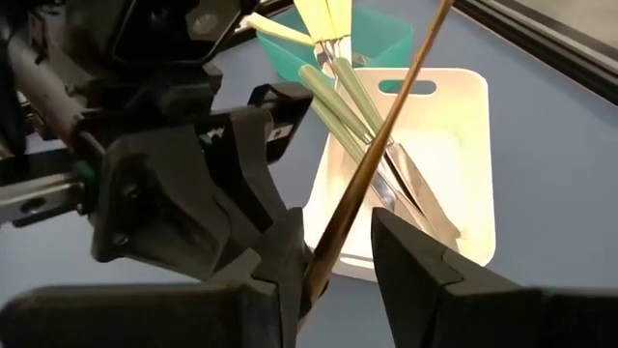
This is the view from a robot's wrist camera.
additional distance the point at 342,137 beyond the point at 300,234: 221 mm.
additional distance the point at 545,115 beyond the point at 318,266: 234 mm.
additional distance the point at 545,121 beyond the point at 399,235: 252 mm.
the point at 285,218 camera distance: 93 mm.
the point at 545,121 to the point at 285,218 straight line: 362 mm.
